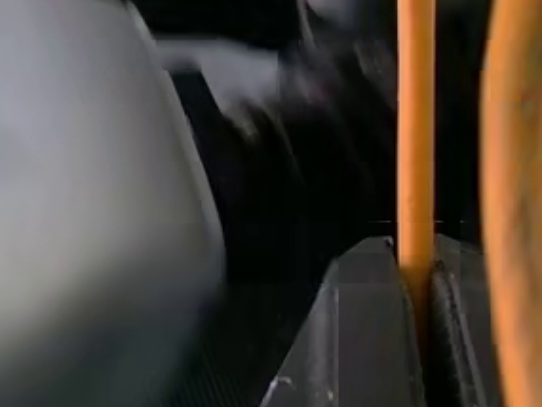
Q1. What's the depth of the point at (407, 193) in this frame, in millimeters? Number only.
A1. 83

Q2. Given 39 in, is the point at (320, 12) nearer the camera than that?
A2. yes

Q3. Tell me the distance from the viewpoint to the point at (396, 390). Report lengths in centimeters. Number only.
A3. 6.4

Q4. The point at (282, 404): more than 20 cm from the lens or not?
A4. no

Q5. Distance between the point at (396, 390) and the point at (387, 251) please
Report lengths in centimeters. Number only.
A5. 2.1

